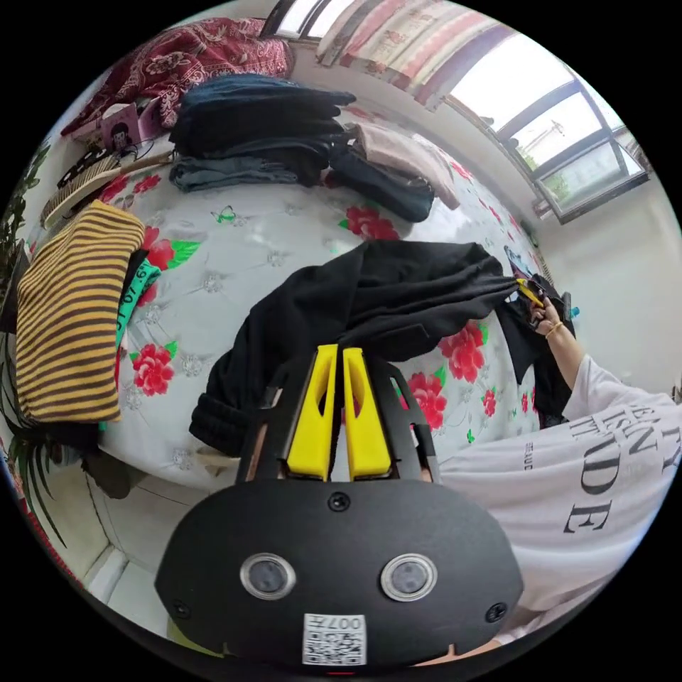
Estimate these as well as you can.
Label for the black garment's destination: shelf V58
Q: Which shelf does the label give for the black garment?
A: The label gives shelf V58.
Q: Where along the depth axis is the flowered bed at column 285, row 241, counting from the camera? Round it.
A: 0.34 m.
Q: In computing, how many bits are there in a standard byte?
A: Eight bits
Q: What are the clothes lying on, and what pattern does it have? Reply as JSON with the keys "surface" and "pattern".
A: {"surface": "a broad, light-coloured covered surface", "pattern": "red flowers with green leaves"}
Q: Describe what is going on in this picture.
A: A person in a white T-shirt with dark lettering is handling a black garment, with yellow-tipped grippers in view. Piles of folded clothes, including dark blue ones and a striped one, lie around it on a flowery covering. Windows let daylight into the room.
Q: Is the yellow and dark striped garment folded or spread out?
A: Folded
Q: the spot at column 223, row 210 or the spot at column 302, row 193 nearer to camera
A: The spot at column 223, row 210.
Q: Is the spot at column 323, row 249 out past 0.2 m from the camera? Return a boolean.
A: True
